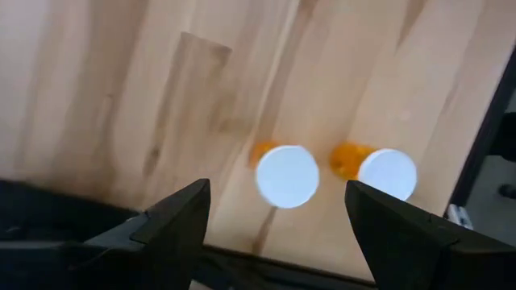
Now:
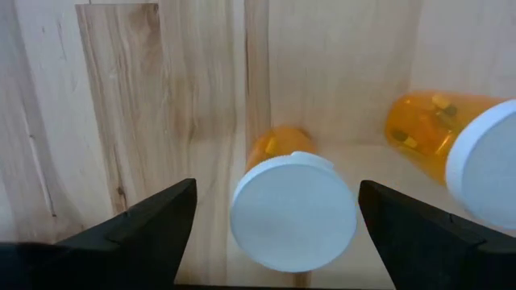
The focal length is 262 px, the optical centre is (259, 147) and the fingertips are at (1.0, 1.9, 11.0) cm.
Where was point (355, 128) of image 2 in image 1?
[315, 154]
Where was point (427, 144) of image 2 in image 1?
[351, 171]
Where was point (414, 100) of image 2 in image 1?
[348, 147]
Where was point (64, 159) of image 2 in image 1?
[126, 118]
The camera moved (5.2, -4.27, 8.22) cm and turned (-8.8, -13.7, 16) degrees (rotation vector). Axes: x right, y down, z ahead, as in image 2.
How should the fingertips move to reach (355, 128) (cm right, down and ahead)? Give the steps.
In image 1: (315, 154)
Lens distortion: small
Corrected for the turn = (315, 154) rotated by (8.8, 13.7, -16) degrees = (380, 86)
Parallax in y = 86 - 128 = -42 px
Pixels from centre = 86 - 147 = -61 px
Depth = (focal length * move down - pixels from centre * move ahead) / parallax = (262 * (-4.27) - (-61) * 8.22) / (-42) = (-1118.74 - (-501.42)) / (-42) = -617.32 / (-42) = 14.7 cm
Right of the camera = (x - centre x) * depth / focal length = (355 - 259) * 14.7 / 262 = 5.4 cm
Down from the camera = (y - centre y) * depth / focal length = (128 - 147) * 14.7 / 262 = -1.1 cm
Offset = (right, down, depth) - fingertips = (5.4, -1.1, 14.7) - (1.0, 1.9, 11.0) = (4.4, -3.0, 3.7) cm
Between the fingers? no
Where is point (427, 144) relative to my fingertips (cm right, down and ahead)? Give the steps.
In image 1: (351, 171)
Lens distortion: small
Corrected for the turn = (351, 171) rotated by (8.8, 13.7, -16) degrees = (427, 92)
Parallax in y = 92 - 144 = -52 px
Pixels from centre = 92 - 147 = -55 px
Depth = (focal length * move down - pixels from centre * move ahead) / parallax = (262 * (-4.27) - (-55) * 8.22) / (-52) = (-1118.74 - (-452.1)) / (-52) = -666.64 / (-52) = 12.8 cm
Right of the camera = (x - centre x) * depth / focal length = (427 - 259) * 12.8 / 262 = 8.2 cm
Down from the camera = (y - centre y) * depth / focal length = (144 - 147) * 12.8 / 262 = -0.1 cm
Offset = (right, down, depth) - fingertips = (8.2, -0.1, 12.8) - (1.0, 1.9, 11.0) = (7.2, -2.0, 1.8) cm
Between the fingers? no
